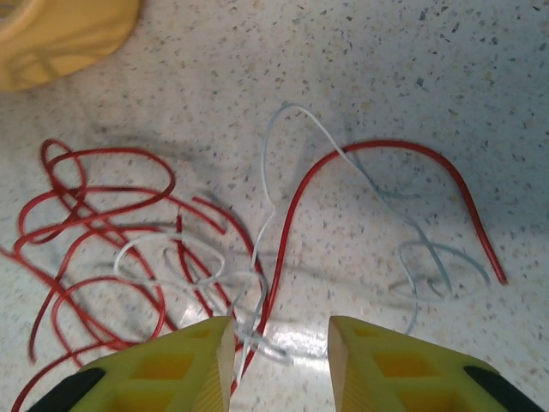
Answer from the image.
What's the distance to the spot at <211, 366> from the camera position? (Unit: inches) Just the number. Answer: 2.6
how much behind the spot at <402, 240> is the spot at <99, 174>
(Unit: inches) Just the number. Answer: 2.1
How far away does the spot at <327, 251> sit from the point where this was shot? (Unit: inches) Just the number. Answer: 7.0
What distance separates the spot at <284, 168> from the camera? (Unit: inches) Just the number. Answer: 7.2
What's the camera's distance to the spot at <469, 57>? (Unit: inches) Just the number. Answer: 6.1
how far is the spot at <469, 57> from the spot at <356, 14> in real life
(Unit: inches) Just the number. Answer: 2.3
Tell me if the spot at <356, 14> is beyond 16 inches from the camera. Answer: no
